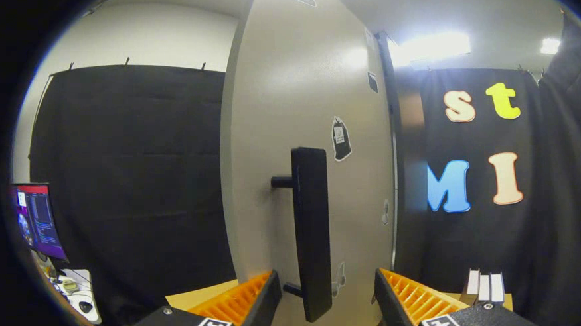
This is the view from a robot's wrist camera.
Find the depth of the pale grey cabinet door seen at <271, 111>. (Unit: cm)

18.9cm

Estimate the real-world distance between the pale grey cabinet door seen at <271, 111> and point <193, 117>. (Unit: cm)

114.8cm

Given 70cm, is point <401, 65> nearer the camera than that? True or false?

True

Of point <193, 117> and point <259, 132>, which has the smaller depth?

Point <259, 132>

